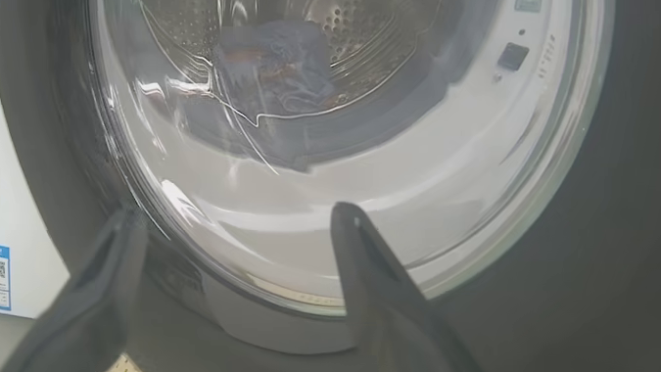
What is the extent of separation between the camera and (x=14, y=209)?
1.409ft

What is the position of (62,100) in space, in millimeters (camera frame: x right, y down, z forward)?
(-202, -65, 332)

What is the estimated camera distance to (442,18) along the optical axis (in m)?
0.43

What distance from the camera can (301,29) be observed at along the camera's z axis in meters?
0.43

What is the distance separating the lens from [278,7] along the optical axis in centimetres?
41.0

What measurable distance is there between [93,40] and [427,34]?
0.937ft

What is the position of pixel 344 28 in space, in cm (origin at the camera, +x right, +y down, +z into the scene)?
(1.3, -14.1, 43.1)

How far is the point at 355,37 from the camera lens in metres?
0.44

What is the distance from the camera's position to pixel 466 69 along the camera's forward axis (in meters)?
0.45

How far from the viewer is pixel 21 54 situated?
319 mm

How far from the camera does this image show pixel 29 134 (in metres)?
0.34

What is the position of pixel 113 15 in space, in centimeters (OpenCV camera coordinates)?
(-16.0, -12.8, 33.0)

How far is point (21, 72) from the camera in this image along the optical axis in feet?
1.07
